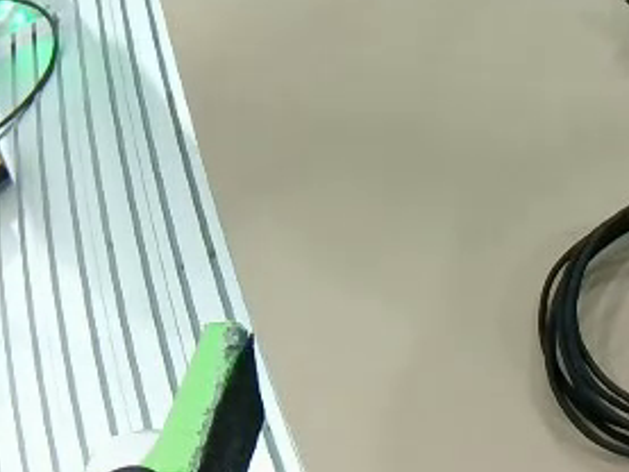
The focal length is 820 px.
The surface at (421, 316) further away than the surface at (387, 94)? True or false?
Answer:
false
The surface at (543, 457) further away than the surface at (126, 418)? True or false?
Answer:
false
The surface at (146, 275) further away than the surface at (434, 373)? True or false?
Answer:
true
